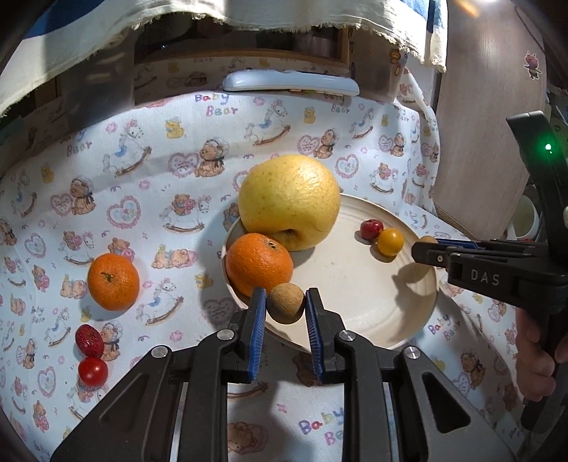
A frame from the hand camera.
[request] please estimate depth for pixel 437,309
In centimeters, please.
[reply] 16.1 cm.
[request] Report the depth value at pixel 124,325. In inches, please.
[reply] 5.4 in.
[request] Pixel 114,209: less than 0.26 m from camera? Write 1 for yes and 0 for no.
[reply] 1
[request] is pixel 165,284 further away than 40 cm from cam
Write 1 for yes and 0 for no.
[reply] 0
